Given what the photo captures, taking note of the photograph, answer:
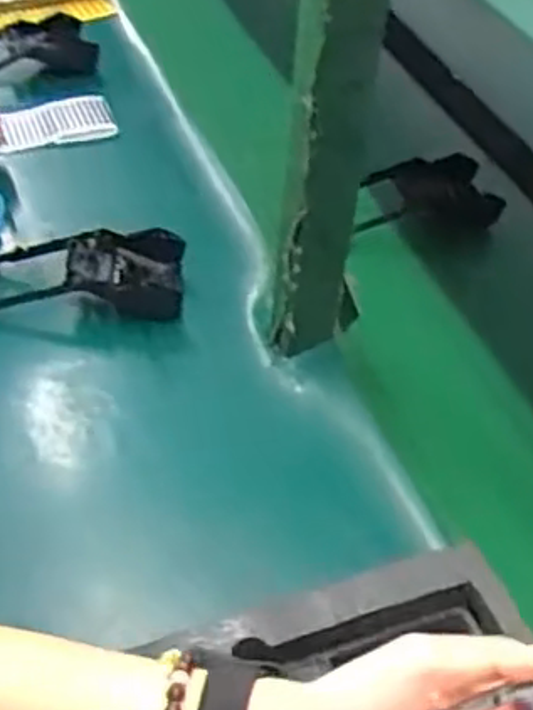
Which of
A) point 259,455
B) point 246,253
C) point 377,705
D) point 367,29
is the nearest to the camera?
point 377,705

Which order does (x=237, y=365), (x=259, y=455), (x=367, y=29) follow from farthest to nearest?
(x=237, y=365), (x=259, y=455), (x=367, y=29)

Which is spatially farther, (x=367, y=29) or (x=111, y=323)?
(x=111, y=323)

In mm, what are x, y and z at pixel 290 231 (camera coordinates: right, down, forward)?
(17, -87, 704)

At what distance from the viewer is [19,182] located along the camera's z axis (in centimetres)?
98.9

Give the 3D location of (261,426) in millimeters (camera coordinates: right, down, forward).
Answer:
(-4, 54, 731)

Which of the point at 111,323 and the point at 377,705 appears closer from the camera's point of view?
the point at 377,705

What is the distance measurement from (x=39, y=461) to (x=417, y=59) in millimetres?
640

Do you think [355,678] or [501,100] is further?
[501,100]

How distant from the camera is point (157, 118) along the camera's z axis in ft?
3.474

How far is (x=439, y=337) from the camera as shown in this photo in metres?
0.865

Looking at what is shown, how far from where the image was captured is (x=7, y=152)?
3.289 feet

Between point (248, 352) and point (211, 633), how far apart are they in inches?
12.29

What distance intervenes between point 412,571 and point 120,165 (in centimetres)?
60.6

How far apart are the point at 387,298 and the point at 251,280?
5.06 inches

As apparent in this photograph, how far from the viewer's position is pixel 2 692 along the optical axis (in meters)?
0.423

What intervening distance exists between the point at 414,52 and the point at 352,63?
0.504 meters

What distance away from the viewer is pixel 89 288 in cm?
80.2

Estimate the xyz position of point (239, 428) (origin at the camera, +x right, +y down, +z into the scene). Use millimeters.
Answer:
(-20, 55, 730)

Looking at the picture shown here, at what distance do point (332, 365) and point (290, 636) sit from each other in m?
0.301

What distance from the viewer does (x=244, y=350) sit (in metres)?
0.786

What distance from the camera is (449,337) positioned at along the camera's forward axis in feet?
2.832

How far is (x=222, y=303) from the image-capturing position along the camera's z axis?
0.832 meters
